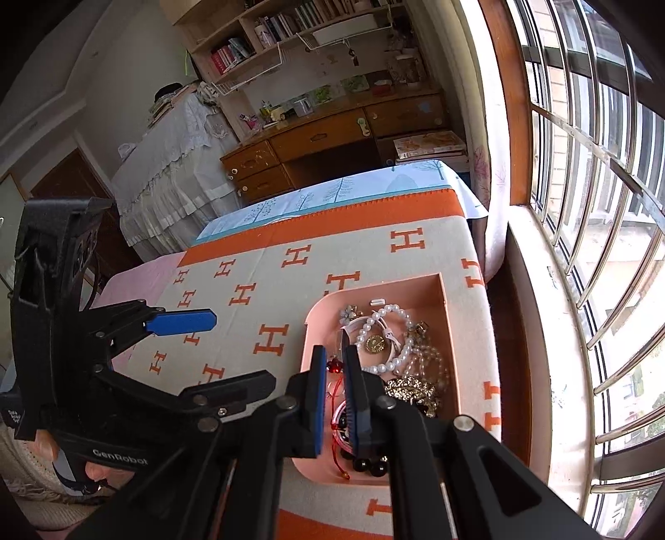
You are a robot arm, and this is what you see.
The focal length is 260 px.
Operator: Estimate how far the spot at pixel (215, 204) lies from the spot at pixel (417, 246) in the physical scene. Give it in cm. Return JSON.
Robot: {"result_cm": 140.1}
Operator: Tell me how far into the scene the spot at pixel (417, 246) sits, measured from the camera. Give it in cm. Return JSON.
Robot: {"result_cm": 31.8}
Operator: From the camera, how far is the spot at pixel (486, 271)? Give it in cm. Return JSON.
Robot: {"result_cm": 83.6}
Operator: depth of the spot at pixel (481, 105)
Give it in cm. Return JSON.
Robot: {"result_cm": 41.7}
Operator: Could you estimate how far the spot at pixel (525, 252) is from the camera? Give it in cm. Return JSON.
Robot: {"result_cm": 62.6}
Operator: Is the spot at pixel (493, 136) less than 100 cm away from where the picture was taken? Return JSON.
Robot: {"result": true}
